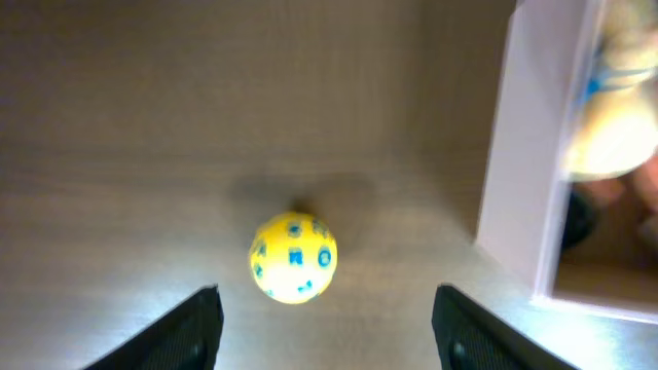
Q1. Hey, how wide's the yellow lettered ball located at [293, 252]? Roughly is fine.
A1. 6 cm

Q2. Quick one: depth of the yellow lettered ball located at [293, 252]? Roughly is fine.
A2. 23 cm

